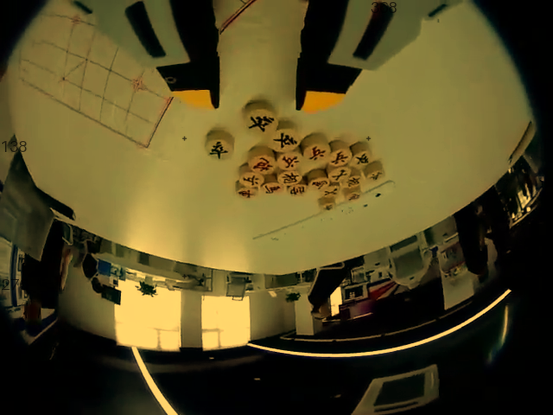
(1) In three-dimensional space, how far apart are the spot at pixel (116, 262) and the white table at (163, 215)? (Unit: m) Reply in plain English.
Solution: Straight line: 1.81 metres.
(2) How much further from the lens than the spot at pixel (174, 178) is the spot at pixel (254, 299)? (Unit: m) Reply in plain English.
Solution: By about 4.87 metres.
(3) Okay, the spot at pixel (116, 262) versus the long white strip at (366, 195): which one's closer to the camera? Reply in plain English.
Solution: The long white strip at (366, 195), by the look of it.
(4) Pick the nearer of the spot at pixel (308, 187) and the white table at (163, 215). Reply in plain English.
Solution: Should be the spot at pixel (308, 187).
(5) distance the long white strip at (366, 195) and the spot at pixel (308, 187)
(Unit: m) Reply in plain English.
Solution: About 0.11 metres, straight-line.
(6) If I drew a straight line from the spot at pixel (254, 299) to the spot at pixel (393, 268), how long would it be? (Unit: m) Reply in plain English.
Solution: My estimate is 4.58 metres.
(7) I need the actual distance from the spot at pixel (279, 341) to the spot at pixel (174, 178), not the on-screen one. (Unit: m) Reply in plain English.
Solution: ~6.47 metres
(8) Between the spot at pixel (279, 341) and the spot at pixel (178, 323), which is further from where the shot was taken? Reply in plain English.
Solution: It would be the spot at pixel (279, 341).
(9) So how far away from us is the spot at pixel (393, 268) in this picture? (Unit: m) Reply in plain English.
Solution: Roughly 1.69 metres.
